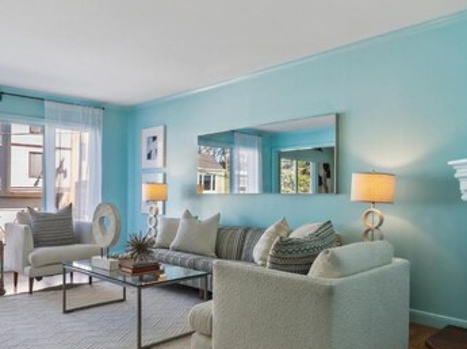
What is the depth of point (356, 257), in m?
1.862
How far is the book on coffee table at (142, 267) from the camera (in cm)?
314.8
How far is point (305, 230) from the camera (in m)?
3.593
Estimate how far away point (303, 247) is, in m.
2.020
